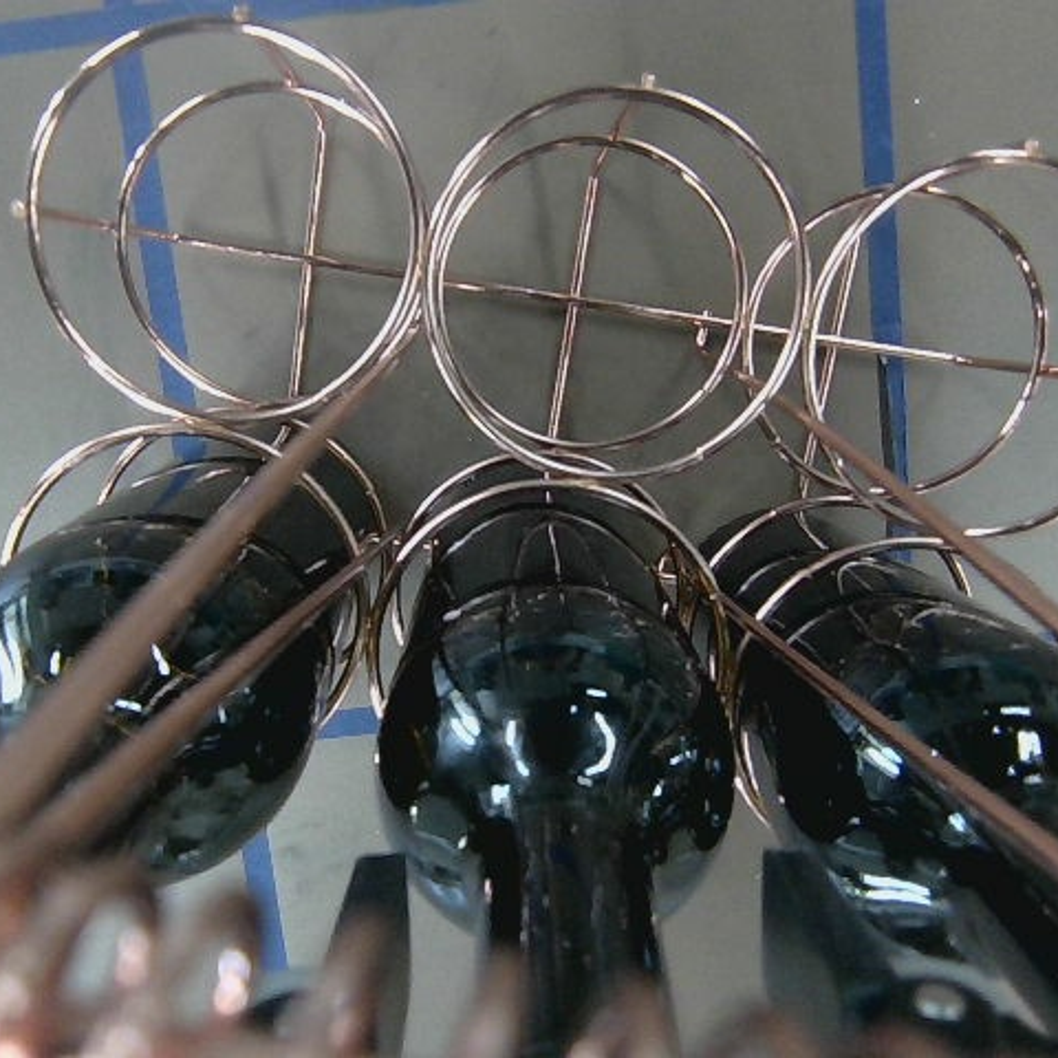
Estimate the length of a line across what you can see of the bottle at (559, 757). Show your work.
True size ≈ 6.6 cm
Edge pixels: (397, 843), (708, 680)
Size in the image = sqrt((708 - 397)^2 + (843 - 680)^2) = 351 px
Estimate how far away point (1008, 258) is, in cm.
33.9
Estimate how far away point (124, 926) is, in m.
0.174
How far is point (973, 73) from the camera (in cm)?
32.7
